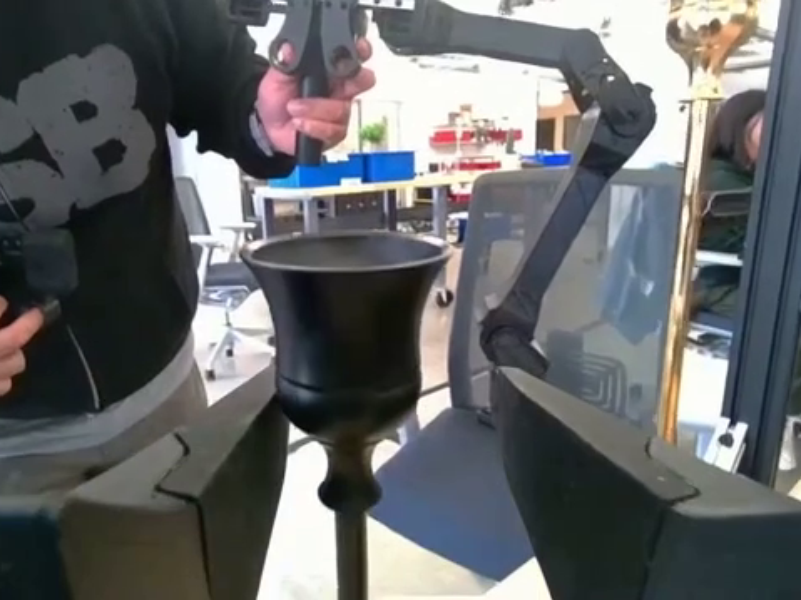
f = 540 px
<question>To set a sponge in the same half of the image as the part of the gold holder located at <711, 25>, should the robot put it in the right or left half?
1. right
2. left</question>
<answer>1</answer>
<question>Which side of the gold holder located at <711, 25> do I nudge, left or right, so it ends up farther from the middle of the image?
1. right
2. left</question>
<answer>2</answer>
